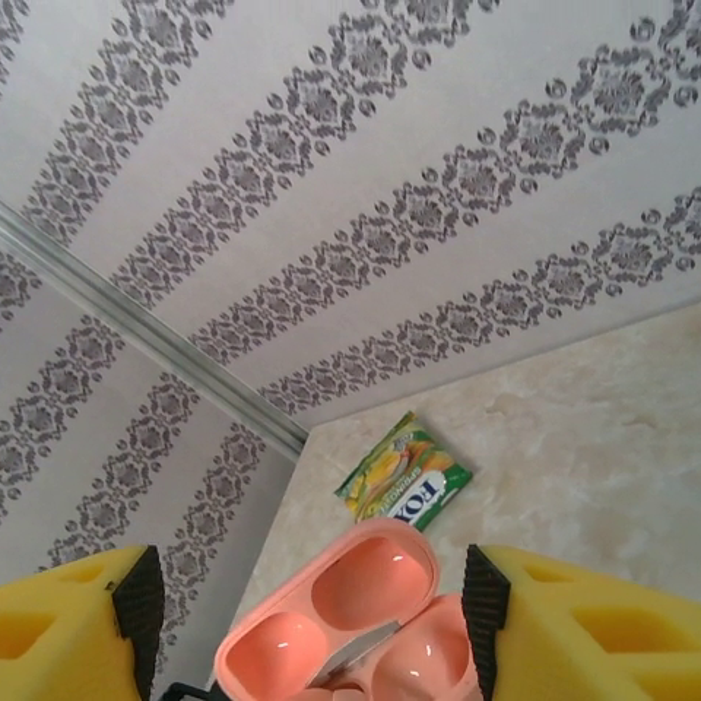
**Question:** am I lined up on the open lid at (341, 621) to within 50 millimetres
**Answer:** Yes

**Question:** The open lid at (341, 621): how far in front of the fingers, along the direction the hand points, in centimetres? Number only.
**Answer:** 2

